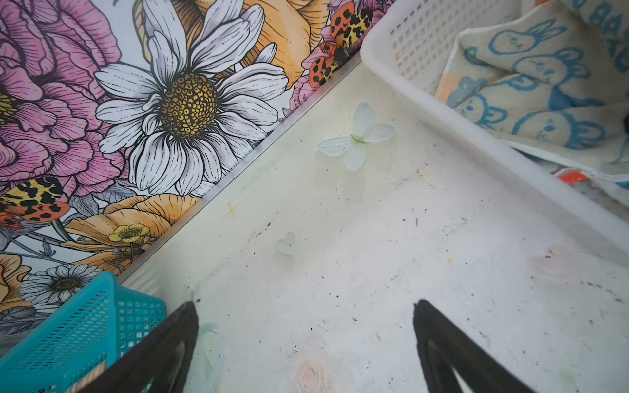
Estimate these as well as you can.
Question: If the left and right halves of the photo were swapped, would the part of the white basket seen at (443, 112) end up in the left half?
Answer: yes

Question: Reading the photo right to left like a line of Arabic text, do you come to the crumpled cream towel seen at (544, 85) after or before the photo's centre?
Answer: before

